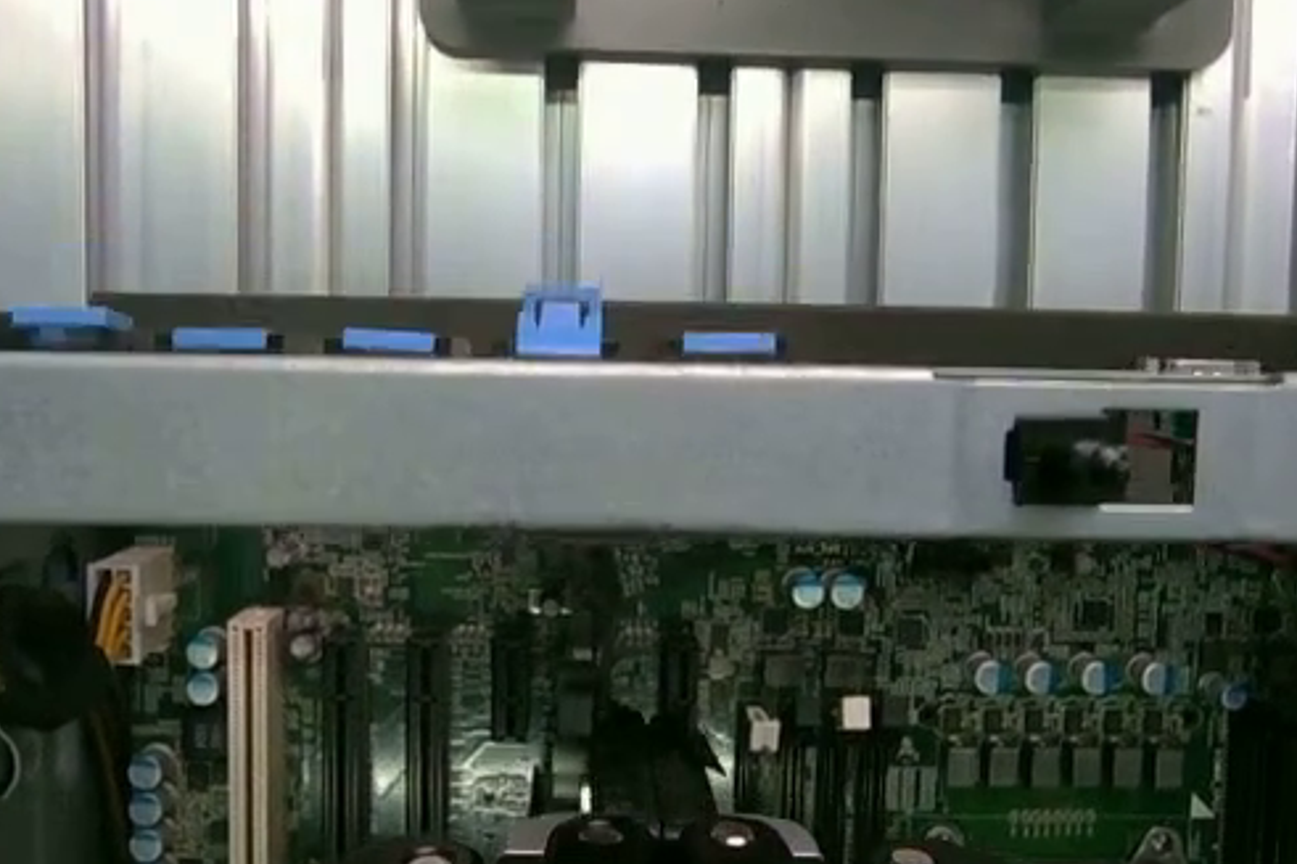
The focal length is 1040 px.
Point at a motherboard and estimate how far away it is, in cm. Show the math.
Pixel: (1018, 701)
Endpoints: (132, 723), (1223, 740)
Size in pixels = √((1223 − 132)² + (740 − 723)²) = 1091 px
Real size ≈ 27.3 cm
Distance = focal length × real size / size in pixels = 1040 × 27.3 / 1091 = 26.0 cm
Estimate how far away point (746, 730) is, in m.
0.256
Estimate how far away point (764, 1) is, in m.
0.263
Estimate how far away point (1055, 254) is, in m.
0.273
